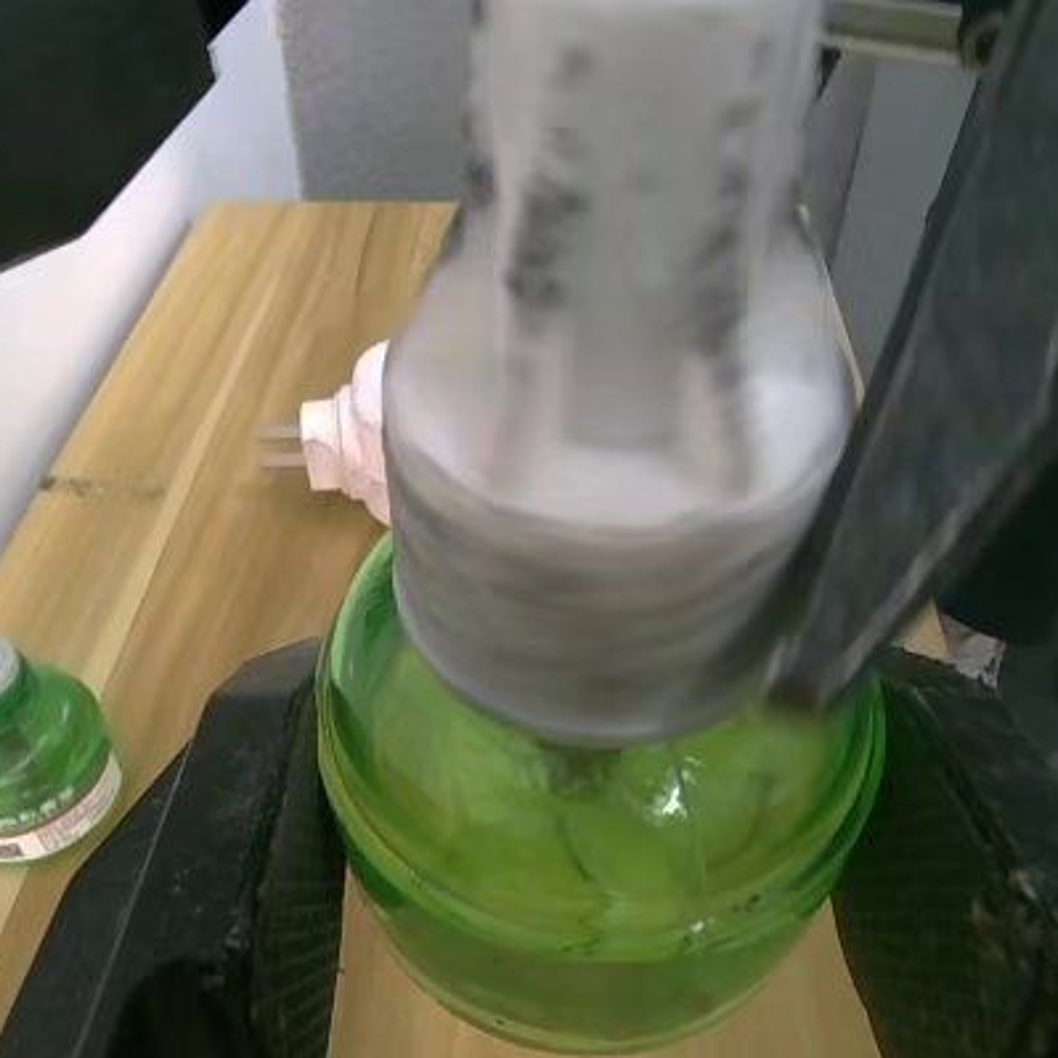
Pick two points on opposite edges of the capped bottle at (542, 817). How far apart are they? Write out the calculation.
Real size ≈ 3.7 cm
Endpoints: (318, 753), (825, 898)
Size in the image = √((825 − 318)² + (898 − 753)²) = 527 px
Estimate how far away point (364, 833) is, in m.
0.072
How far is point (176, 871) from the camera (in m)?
0.063
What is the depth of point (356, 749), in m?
0.072
